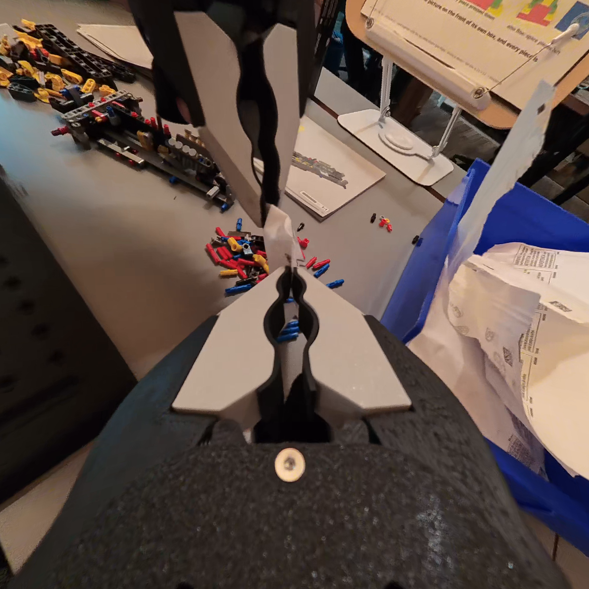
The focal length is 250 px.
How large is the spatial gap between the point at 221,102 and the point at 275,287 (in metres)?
0.098

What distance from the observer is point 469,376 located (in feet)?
0.641

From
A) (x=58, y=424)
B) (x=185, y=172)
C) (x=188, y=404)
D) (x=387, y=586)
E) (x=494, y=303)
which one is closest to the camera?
(x=387, y=586)

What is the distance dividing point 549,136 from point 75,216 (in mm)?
2007

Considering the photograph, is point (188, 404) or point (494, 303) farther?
point (494, 303)

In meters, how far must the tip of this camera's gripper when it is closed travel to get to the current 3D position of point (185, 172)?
0.219

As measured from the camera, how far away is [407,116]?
2.140 metres

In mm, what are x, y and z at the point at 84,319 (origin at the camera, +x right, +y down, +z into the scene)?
(-147, 18, 173)

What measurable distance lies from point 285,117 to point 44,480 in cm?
24.8

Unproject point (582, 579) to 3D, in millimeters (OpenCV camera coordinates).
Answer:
(215, 213, 185)

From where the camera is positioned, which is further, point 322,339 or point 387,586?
point 322,339

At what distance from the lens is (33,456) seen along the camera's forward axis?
12.8 centimetres

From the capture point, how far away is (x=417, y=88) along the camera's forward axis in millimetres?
1971

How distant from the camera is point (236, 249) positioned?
24.4 centimetres

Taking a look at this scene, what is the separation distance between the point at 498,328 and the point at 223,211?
27.6 centimetres

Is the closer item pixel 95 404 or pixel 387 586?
pixel 387 586

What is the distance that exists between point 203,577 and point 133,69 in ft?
1.844

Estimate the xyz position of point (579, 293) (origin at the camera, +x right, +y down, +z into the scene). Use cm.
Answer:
(26.6, -0.1, 23.0)

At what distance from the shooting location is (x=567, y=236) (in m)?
0.289

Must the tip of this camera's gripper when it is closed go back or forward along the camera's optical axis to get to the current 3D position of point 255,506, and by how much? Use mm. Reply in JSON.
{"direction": "back", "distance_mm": 108}

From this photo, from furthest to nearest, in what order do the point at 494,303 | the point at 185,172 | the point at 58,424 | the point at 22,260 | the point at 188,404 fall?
the point at 185,172
the point at 494,303
the point at 22,260
the point at 58,424
the point at 188,404

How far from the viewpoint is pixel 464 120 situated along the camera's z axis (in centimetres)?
297.0

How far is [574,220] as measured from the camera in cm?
27.8

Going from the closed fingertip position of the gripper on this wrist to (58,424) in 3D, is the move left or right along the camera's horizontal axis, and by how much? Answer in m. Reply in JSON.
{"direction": "left", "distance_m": 0.130}

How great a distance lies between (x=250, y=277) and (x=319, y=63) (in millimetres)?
484

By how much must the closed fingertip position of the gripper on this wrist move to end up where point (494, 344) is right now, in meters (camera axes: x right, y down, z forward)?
(0.150, 0.052, 0.032)

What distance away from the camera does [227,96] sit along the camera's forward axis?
0.125m
